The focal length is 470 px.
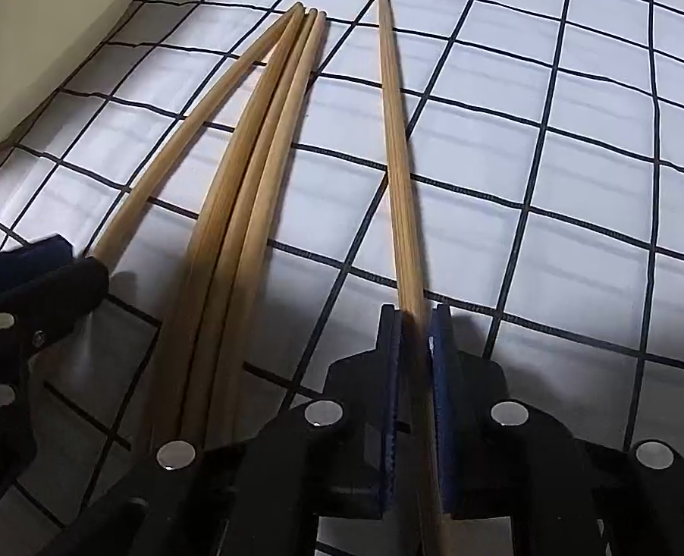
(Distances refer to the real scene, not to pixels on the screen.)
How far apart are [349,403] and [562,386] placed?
0.066 m

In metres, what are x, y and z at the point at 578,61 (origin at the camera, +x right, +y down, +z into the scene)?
(0.102, -0.093, 0.169)

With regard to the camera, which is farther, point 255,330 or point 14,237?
point 14,237

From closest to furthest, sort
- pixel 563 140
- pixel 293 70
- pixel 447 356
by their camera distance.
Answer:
1. pixel 447 356
2. pixel 563 140
3. pixel 293 70

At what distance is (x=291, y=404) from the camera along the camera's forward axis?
12.6 cm

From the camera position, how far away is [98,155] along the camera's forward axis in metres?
0.176

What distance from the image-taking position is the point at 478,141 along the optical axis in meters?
0.156

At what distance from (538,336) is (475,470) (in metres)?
0.065

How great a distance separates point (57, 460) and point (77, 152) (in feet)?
0.419

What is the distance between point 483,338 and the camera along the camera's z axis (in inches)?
5.00

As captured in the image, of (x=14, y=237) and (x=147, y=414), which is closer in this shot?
(x=147, y=414)

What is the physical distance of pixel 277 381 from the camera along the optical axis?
129mm

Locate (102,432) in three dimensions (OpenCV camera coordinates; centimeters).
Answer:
(-7.6, 5.0, 12.7)

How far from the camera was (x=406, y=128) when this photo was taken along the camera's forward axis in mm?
162

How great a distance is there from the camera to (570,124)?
155 millimetres

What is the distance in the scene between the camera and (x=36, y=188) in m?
0.173

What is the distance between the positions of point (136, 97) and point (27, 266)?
97mm

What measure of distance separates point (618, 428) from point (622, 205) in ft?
0.251

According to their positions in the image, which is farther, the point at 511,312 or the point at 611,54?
the point at 611,54

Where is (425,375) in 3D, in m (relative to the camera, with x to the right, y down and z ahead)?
(0.022, 0.026, 0.122)

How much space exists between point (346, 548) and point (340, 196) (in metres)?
0.108

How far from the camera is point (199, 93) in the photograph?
0.184m

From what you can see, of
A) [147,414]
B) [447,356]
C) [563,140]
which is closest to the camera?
[447,356]
